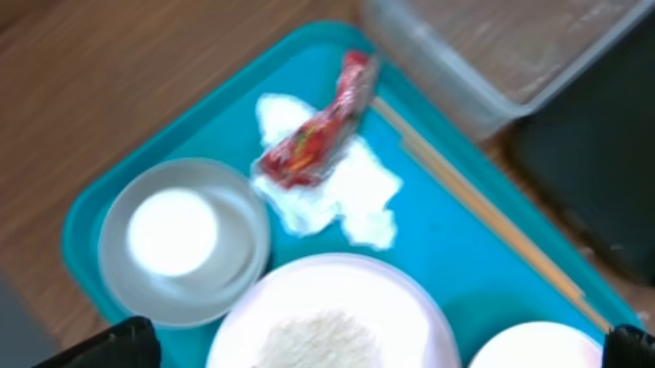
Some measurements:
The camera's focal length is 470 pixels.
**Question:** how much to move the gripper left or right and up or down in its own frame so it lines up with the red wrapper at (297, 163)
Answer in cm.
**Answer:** 6.4 centimetres left; 7.3 centimetres down.

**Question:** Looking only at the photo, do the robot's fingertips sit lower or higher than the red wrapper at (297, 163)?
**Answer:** Lower.

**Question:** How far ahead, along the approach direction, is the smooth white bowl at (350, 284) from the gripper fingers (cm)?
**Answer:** About 21.7 centimetres.

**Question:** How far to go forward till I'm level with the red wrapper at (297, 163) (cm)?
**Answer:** About 25.1 centimetres.

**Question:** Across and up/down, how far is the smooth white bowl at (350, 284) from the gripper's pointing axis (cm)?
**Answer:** 2.4 centimetres left; 15.9 centimetres down.

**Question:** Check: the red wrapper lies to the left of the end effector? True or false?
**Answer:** True.

